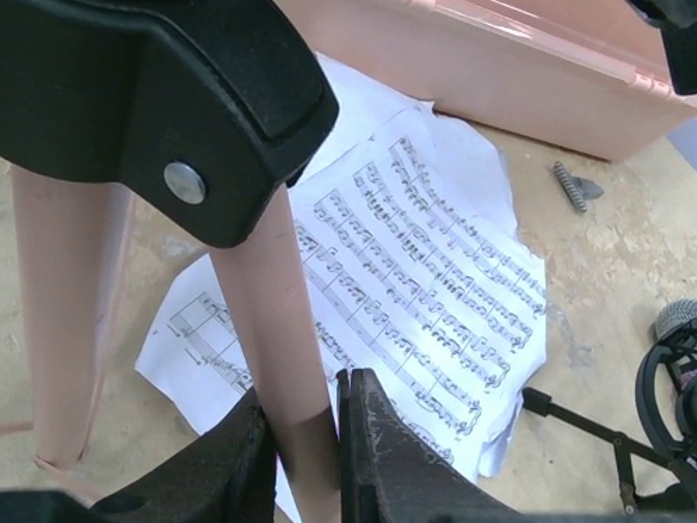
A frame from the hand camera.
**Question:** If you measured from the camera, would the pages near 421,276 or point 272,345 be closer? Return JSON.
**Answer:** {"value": "point 272,345"}

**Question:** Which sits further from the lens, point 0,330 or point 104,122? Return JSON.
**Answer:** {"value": "point 0,330"}

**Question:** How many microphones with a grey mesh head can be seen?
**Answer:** One

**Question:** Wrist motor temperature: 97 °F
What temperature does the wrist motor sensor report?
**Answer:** 97 °F

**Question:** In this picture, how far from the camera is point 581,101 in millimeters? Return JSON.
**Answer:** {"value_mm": 509}

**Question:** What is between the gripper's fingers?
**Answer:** The gripper's fingers are around a pinkish leg or tube that joins a black plastic part.

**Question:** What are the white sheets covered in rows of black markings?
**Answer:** They are pages of sheet music.

